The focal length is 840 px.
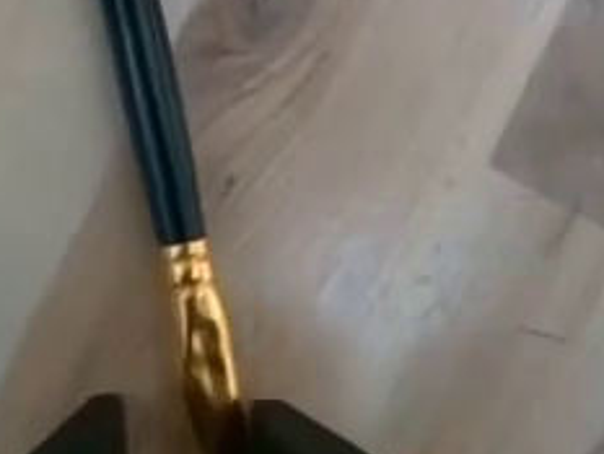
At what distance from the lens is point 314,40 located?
101mm

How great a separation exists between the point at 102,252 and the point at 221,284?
0.047 feet

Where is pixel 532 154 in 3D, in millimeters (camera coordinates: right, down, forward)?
(26, -8, 108)

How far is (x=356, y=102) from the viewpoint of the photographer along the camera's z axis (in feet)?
0.34

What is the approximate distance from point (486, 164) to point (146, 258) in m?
0.04

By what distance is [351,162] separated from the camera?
10.2 centimetres

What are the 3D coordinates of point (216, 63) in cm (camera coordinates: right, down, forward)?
(-1.0, -1.9, 9.8)

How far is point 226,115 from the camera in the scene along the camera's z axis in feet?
0.32

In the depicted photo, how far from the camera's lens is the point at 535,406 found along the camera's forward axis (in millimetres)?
108

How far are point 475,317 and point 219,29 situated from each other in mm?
45

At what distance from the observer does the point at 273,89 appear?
3.92 inches

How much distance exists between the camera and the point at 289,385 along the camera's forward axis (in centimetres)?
10.0

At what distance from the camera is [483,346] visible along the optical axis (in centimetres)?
10.7

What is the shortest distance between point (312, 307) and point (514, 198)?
27 mm

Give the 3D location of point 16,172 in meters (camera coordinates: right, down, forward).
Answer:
(-0.032, -0.006, 0.092)

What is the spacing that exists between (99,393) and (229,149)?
32 mm

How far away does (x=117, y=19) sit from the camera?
93 millimetres
